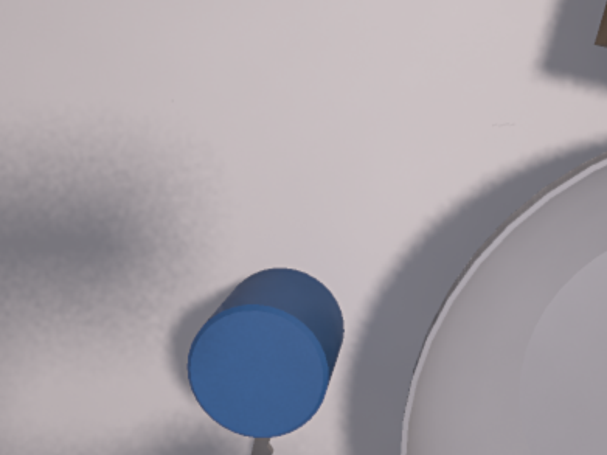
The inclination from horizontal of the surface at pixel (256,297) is 90°.
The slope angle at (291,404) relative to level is 0°.
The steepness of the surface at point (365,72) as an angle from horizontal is 0°.
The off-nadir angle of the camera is 17°.
